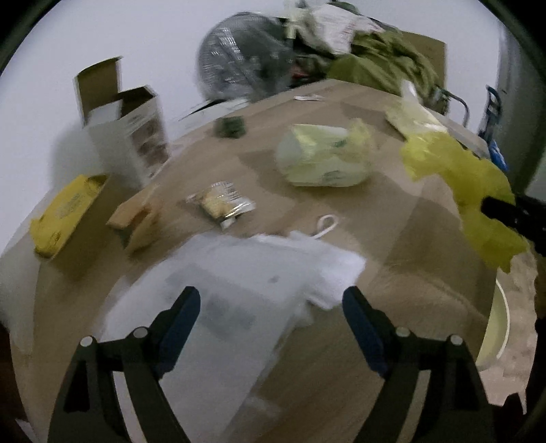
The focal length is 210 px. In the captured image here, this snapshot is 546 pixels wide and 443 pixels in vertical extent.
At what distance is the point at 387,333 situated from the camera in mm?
66

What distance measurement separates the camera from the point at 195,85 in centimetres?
56.1

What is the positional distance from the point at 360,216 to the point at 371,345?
16.1cm

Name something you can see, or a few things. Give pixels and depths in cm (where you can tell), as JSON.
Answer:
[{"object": "clear plastic packet", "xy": [221, 293]}, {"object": "yellow trash bag", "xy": [467, 191]}, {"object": "yellow box", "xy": [68, 215]}, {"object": "small clear snack wrapper", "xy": [221, 203]}, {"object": "bunched white cloth", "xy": [327, 269], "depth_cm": 16.4}, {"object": "pale green plastic bag", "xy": [324, 155], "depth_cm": 21.9}]

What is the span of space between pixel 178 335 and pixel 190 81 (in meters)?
0.755

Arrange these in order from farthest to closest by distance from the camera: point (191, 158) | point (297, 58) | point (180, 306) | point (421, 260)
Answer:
point (297, 58) → point (191, 158) → point (421, 260) → point (180, 306)

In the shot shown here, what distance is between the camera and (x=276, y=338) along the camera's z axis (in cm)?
14.0

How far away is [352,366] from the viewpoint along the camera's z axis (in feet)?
0.398

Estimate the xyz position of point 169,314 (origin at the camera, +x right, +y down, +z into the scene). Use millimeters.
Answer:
(-46, 38, 82)

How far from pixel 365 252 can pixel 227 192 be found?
14.9 cm

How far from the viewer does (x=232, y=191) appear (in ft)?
0.706

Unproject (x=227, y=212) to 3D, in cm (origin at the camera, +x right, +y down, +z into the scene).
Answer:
(-4.3, -1.9, 20.7)

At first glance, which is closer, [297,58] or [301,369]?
[301,369]

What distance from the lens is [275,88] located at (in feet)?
1.983

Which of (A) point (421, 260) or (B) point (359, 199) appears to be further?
(B) point (359, 199)

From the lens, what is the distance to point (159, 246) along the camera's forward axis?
0.682ft

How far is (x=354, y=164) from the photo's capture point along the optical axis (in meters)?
0.212

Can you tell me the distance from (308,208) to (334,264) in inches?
2.98
